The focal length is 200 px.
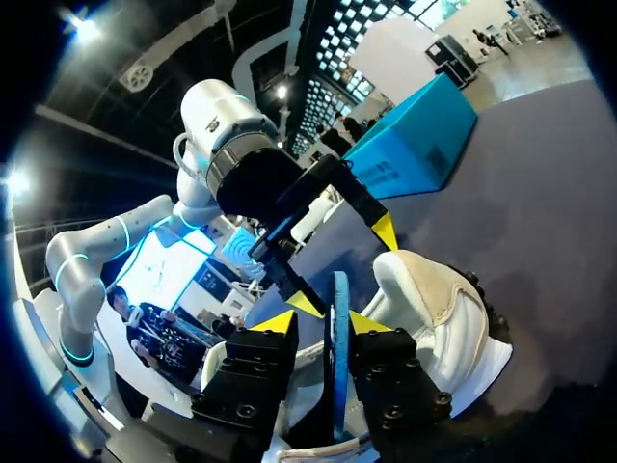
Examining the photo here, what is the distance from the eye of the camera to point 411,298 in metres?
0.08

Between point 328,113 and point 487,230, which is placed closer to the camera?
point 487,230

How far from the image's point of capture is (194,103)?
199mm

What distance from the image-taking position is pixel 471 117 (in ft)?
1.07

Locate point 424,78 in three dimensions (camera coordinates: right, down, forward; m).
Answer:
(2.599, -4.028, 3.469)

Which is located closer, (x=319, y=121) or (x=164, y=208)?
(x=164, y=208)

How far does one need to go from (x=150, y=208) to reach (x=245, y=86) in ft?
20.85

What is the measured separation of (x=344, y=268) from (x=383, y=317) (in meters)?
0.29

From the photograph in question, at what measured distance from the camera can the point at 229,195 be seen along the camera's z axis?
0.458 feet

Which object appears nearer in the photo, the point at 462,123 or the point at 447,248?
the point at 447,248

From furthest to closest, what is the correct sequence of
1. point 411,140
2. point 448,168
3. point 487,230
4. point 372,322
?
point 448,168, point 411,140, point 487,230, point 372,322

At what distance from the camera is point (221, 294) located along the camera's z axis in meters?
4.10

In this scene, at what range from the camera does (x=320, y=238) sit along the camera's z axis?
0.73 m

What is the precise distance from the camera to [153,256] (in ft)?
4.51

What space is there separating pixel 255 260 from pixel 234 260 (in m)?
3.20

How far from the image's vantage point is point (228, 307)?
4044 millimetres

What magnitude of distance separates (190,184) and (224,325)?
3.67m

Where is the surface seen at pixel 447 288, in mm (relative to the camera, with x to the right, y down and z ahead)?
(59, 24, 80)

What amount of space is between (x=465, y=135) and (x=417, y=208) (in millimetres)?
218

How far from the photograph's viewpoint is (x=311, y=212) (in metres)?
1.66

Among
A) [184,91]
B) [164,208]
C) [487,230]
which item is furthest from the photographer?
[184,91]

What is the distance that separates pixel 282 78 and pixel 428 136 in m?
7.56

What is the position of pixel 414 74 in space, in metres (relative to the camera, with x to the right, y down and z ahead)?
(2.364, -4.185, 3.562)
